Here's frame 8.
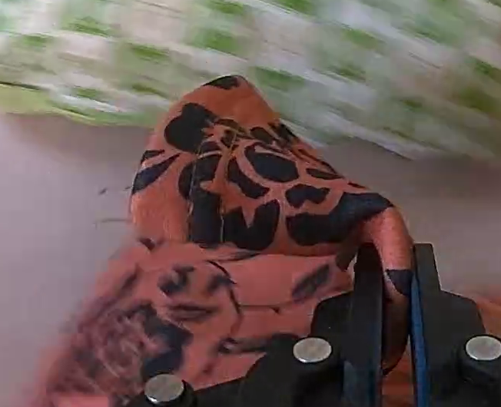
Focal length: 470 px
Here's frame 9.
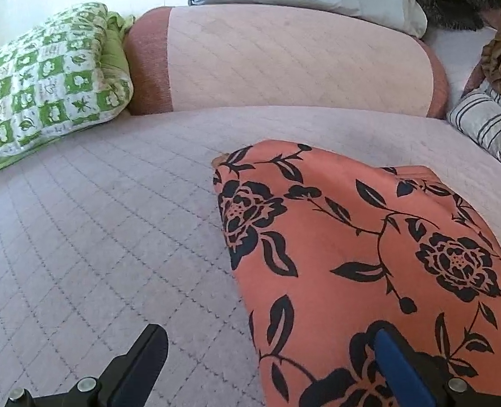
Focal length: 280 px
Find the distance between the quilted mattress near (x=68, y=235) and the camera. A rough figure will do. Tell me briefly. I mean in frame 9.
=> 23 centimetres.
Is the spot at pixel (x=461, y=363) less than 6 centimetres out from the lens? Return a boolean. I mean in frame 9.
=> false
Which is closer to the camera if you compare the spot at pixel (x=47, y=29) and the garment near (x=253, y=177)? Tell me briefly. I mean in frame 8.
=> The garment near (x=253, y=177) is the nearer one.
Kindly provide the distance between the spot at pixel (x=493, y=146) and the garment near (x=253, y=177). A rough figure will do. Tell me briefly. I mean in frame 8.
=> Looks like 26 centimetres.
